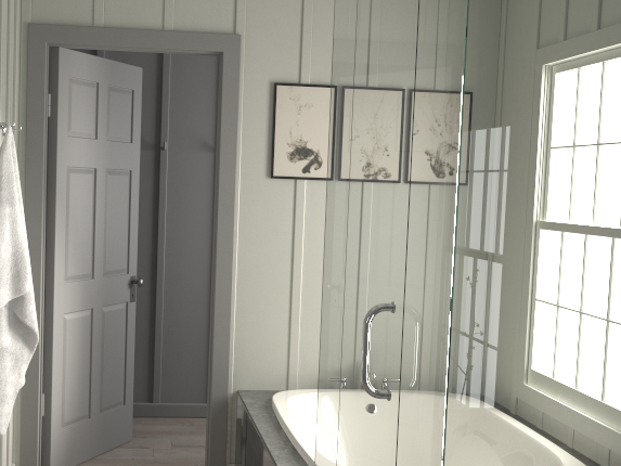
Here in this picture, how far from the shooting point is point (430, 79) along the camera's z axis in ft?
6.67

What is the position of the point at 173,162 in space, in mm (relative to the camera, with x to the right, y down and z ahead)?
(-845, -439, 5888)

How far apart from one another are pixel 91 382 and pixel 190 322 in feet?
3.71

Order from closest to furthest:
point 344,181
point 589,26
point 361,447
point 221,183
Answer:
point 589,26 → point 361,447 → point 344,181 → point 221,183

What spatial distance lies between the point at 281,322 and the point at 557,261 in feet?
9.61

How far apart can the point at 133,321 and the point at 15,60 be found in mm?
1724

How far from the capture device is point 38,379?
450 centimetres

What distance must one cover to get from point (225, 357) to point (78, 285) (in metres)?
0.83

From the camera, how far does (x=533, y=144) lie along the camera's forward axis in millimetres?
1876

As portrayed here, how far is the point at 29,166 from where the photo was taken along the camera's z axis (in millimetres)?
4444

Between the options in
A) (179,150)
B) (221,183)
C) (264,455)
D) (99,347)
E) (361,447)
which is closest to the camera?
(361,447)

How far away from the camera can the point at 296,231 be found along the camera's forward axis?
15.5 feet

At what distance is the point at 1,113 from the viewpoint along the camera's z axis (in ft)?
12.2

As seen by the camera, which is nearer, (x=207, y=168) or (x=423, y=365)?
(x=423, y=365)

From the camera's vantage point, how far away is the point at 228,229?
183 inches

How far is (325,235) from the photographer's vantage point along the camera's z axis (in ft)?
9.92

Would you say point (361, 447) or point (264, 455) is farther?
point (264, 455)

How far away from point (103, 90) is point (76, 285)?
102cm

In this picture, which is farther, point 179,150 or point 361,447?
point 179,150

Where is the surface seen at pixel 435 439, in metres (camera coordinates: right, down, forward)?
(0.25, 0.41, 1.93)

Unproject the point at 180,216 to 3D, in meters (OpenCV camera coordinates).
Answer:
(-0.81, -0.10, 5.91)

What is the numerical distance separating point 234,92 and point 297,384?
1.47 metres

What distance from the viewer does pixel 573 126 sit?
189 cm
